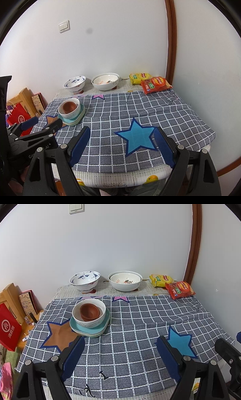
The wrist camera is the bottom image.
(1) Depth-wise, the tabletop at (139,320) or the stacked dishes at (89,318): which comes first? Return JSON.
Solution: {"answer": "stacked dishes"}
(2) How far back from the lens is the point at (53,257), in inches? Return JSON.
Solution: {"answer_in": 21}
(3) I need to know which of the point at (202,356) and the point at (129,222) is farther from the camera. Return JSON.
Solution: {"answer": "point at (129,222)"}
(4) How distant is the tabletop at (139,320) from the point at (195,235), in inches? Return JSON.
Solution: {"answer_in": 29}
(5) Looking at this photo, what's the depth of the point at (138,238), in inches? Return JSON.
Solution: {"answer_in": 22}
